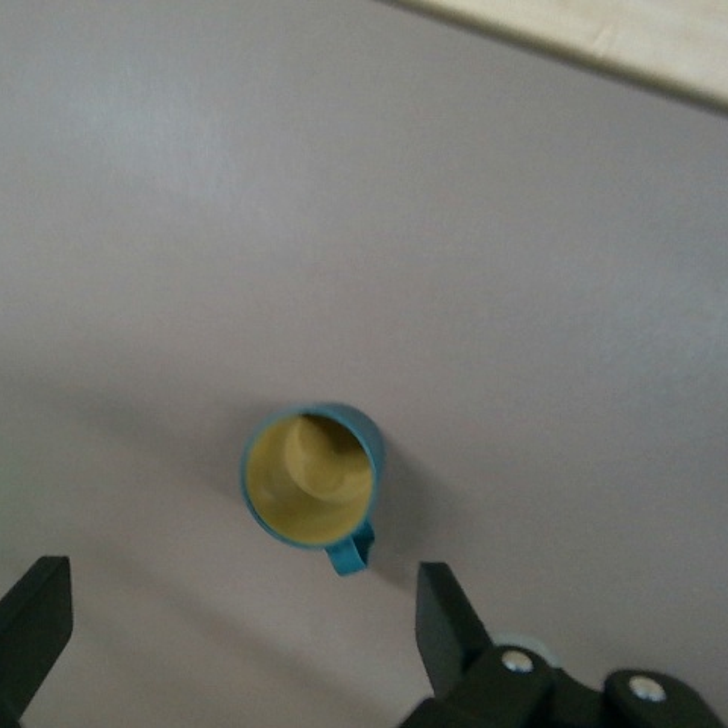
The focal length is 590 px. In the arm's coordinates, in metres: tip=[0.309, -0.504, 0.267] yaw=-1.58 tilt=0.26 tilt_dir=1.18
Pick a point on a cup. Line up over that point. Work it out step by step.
Cup: at (313, 461)
Spot straight below the gripper: (359, 457)
Gap right in the image ≈ -0.034 m
Gap up in the image ≈ -0.004 m
Image right, in the arm's axes = (cos(yaw), sin(yaw)) = (cos(-1.58), sin(-1.58)) = (-0.009, -1.000)
Image up, in the arm's axes = (-sin(yaw), cos(yaw)) = (1.000, -0.009)
Move = gap right × image right + gap up × image up = -0.034 × (-0.009, -1.000) + (-0.004) × (1.000, -0.009) = (-0.004, 0.034) m
Target = tip + move = (0.309, -0.504) + (-0.004, 0.034) = (0.305, -0.470) m
Distance to move = √((-0.004)² + 0.034²) = 0.034 m
Lined up before the move (within 0.02 m)? 0.034 ≥ 0.02, so no
